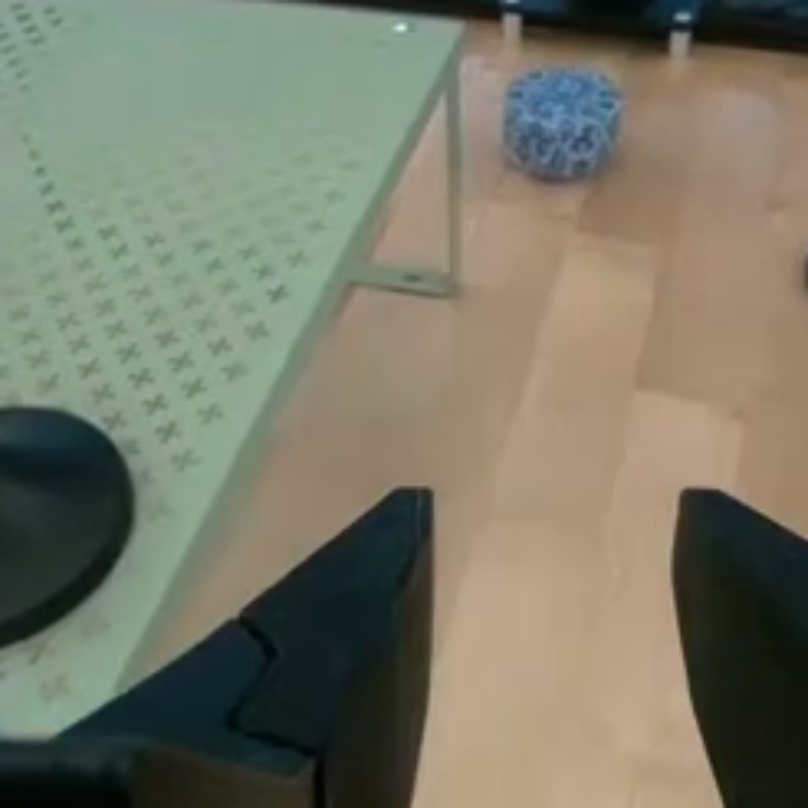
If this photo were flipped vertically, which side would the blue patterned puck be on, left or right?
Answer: Right.
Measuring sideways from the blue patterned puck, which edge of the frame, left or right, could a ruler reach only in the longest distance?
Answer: Left.
